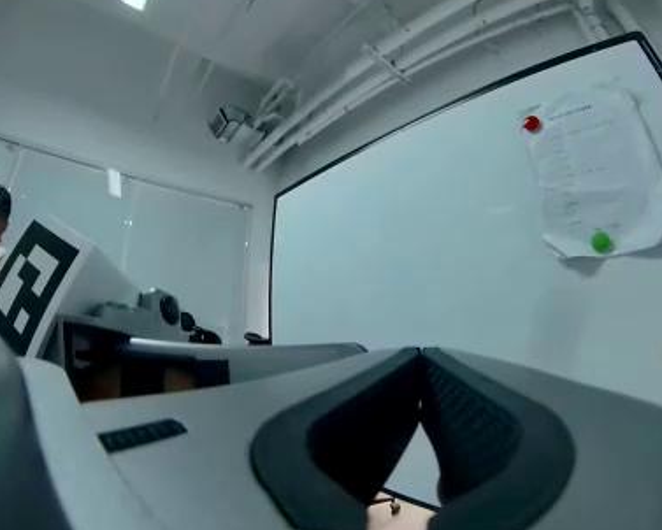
Query: Check whether the distance from the camera to the surface at (408, 18) is below 25 inches. True or false?
Result: False
Query: Check whether the distance from the camera to the surface at (606, 13) is below 7.9 inches. True or false?
Result: False
Query: Check whether the distance from the camera to the surface at (316, 330) is below 19 inches. True or false?
Result: False
Query: Check whether the distance from the camera to the red magnet @ (532, 125) is below 30 inches. True or false?
Result: True
Query: Check whether the distance from the camera to the surface at (589, 14) is below 11 inches. True or false?
Result: False
Query: Check whether the distance from the camera to the surface at (206, 185) is below 200 inches. True or false?
Result: True
Query: Given the surface at (582, 58) and the surface at (188, 193), return the one closer to the camera. Tell me briefly.
Result: The surface at (582, 58) is nearer the lens.
Query: In the actual world, the surface at (188, 193) is how far from the red magnet @ (532, 125)? No need to be exact. Tell me briefly.
Result: ~111 inches
